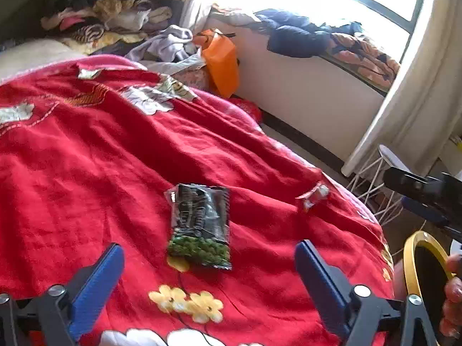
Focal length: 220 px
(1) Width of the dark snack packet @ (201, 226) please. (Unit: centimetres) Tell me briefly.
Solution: Probably around 4.7cm.
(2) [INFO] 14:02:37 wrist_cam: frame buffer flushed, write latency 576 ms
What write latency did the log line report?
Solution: The log line reported a write latency of 576 ms.
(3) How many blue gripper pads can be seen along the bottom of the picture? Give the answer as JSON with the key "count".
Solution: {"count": 2}
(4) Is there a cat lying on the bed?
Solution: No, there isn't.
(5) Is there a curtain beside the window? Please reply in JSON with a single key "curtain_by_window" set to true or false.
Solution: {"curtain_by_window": true}
